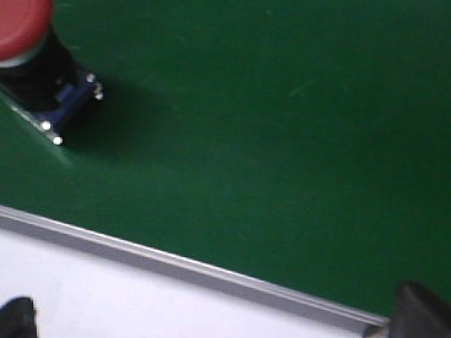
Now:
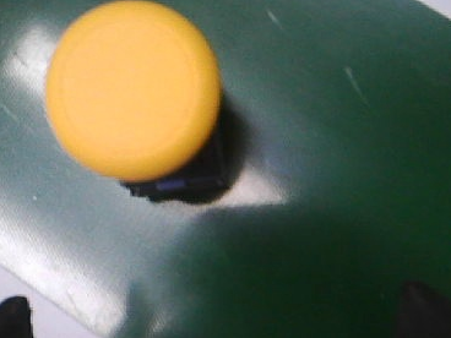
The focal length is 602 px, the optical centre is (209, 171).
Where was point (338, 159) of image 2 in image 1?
[194, 54]
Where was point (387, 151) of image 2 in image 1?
[226, 38]
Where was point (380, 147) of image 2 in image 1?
[220, 38]
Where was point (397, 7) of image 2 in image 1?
out of view
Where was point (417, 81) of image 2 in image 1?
out of view
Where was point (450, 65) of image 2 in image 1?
out of view
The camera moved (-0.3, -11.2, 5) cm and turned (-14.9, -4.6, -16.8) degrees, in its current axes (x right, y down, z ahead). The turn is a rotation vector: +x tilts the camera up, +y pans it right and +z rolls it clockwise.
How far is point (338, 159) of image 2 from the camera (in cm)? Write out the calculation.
Match in image 1: (194, 54)
Lens distortion: small
With the camera's turn undone = (194, 54) rotated by (14.9, 4.6, 16.8) degrees = (305, -112)
Disparity in y = -112 - 159 = -271 px
Pixels from centre = -112 - 171 = -283 px
Depth = (focal length × move down - pixels from centre × move ahead) / disparity = (602 × (-11.2) - (-283) × 5) / (-271) = (-6742.4 - (-1415)) / (-271) = -5327.4 / (-271) = 19.7 cm
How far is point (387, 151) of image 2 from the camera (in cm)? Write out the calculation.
Match in image 1: (226, 38)
Lens distortion: small
With the camera's turn undone = (226, 38) rotated by (14.9, 4.6, 16.8) degrees = (345, -120)
Disparity in y = -120 - 151 = -271 px
Pixels from centre = -120 - 171 = -291 px
Depth = (focal length × move down - pixels from centre × move ahead) / disparity = (602 × (-11.2) - (-291) × 5) / (-271) = (-6742.4 - (-1455)) / (-271) = -5287.4 / (-271) = 19.5 cm
